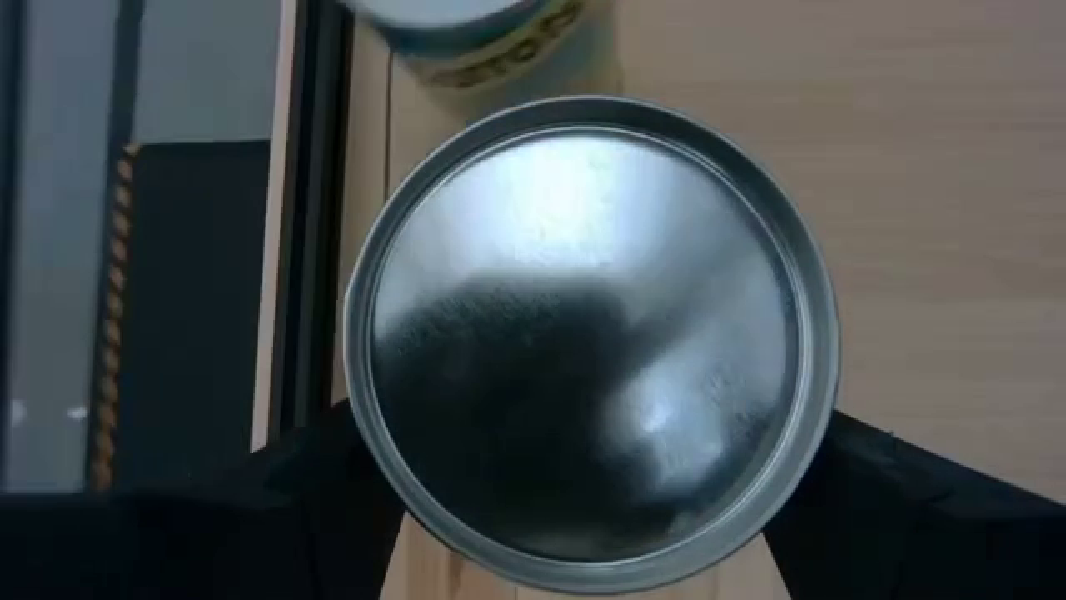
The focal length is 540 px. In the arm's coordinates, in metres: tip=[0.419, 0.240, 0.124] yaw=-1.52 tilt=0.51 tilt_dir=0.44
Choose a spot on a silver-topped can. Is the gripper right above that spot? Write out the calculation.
Silver-topped can: at (592, 335)
Spot straight below the gripper: (587, 399)
Error right in the image: about 0.005 m
Error up in the image: about 0.011 m
Image right, in the arm's axes = (cos(yaw), sin(yaw)) = (cos(-1.52), sin(-1.52)) = (0.051, -0.999)
Image up, in the arm's axes = (-sin(yaw), cos(yaw)) = (0.999, 0.051)
Move = error right * image right + error up * image up = 0.005 * (0.051, -0.999) + 0.011 * (0.999, 0.051) = (0.011, -0.004) m
Target = tip + move = (0.419, 0.240) + (0.011, -0.004) = (0.430, 0.236) m
Distance to move = sqrt(0.011^2 + (-0.004)^2) = 0.012 m
Lined up (within 0.02 m)? 0.012 < 0.02, so yes
